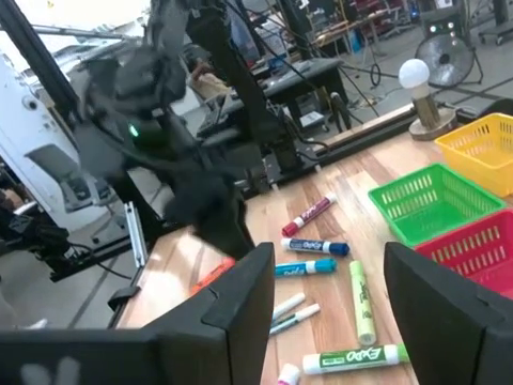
Suppose the blue-and-white marker located at (298,245) and the green-and-white marker located at (376,356) swapped positions. From the camera's view, which side of the blue-and-white marker located at (298,245) would the green-and-white marker located at (376,356) sit on, left or right? -> left
Going left to right through the image, is the blue-and-white marker located at (298,245) the first of the green-and-white marker located at (376,356) and the blue-and-white marker located at (298,245) you would count? -> yes
Which of the green-and-white marker located at (376,356) or the blue-and-white marker located at (298,245) would a wiper moving downward from the image's top border reach sooner? -> the blue-and-white marker
